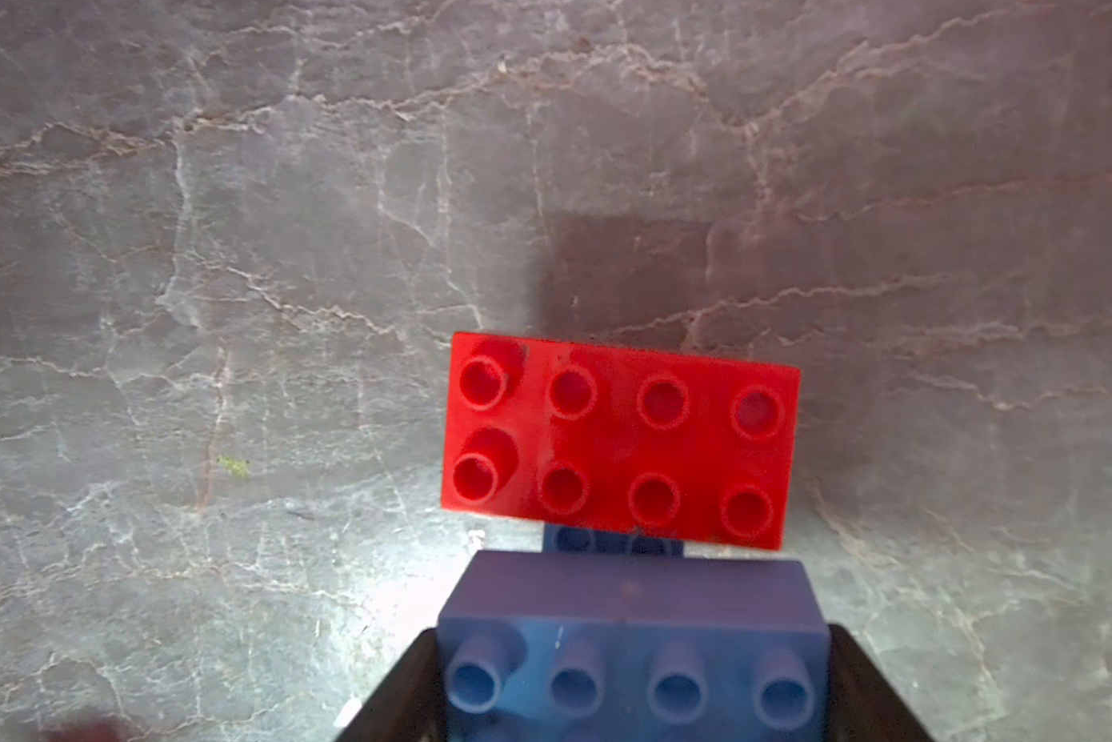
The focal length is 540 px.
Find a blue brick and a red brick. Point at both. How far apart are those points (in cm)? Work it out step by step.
Blue brick: pixel (625, 719), depth ≈ 8.7 cm
Red brick: pixel (619, 439), depth ≈ 9.6 cm
Offset across the image ≈ 4.1 cm
Depth offset = 9.6 − 8.7 = 0.9 cm
Straight-line distance = √(offset across the image² + depth offset²) = √(4.1² + 0.9²) = 4.2 cm
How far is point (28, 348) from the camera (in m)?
0.145
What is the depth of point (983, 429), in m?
0.130
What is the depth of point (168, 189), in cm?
13.9
